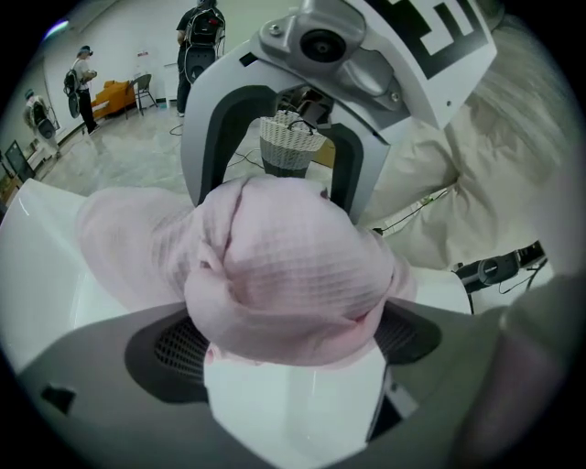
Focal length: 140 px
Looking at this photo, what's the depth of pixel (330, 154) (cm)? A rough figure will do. around 118 centimetres
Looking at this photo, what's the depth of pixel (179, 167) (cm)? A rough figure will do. around 84 centimetres
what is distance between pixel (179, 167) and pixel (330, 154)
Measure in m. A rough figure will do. around 1.32 metres
